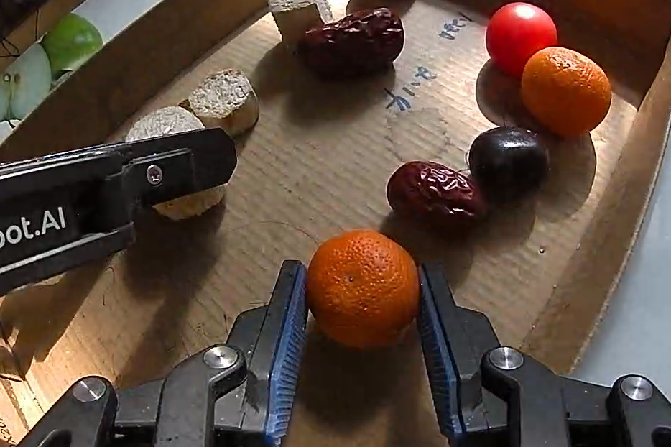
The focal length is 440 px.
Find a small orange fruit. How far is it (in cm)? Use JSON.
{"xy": [361, 277], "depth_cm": 10.5}
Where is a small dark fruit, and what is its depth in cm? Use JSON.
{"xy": [508, 163], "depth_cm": 13.4}
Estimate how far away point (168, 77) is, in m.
0.202
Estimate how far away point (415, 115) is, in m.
0.170
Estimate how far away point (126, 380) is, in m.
0.121
